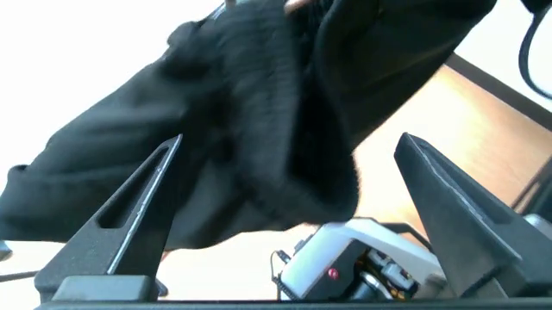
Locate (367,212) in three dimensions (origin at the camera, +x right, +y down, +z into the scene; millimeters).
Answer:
(402, 246, 1208)

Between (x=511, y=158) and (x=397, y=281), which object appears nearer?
(x=397, y=281)

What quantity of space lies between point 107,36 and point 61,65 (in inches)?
7.58

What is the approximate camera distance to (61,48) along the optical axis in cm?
98.3

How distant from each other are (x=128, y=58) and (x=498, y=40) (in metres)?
1.622

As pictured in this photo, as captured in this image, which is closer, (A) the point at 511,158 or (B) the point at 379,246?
(B) the point at 379,246

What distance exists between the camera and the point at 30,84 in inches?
38.04

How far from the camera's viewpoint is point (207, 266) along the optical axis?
43.84 inches

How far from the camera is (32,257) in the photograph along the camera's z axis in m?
1.104

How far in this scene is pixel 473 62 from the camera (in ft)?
4.492

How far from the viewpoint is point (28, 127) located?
1.048 meters

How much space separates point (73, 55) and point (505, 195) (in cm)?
185.7

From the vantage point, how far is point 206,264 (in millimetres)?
1116

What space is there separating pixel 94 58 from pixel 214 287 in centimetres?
100.5

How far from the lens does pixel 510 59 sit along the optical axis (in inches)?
49.19

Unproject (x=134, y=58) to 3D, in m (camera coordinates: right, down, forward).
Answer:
(-0.624, -0.429, 1.246)

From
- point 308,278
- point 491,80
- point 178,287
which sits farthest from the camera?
point 491,80

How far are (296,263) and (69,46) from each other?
1.094 metres

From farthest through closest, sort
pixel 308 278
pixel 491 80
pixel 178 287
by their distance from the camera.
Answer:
pixel 491 80 → pixel 178 287 → pixel 308 278

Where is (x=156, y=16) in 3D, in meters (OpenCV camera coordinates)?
(-0.501, -0.590, 1.189)

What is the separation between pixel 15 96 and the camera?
949 mm

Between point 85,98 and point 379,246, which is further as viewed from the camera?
point 85,98

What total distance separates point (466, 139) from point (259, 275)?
1138 mm
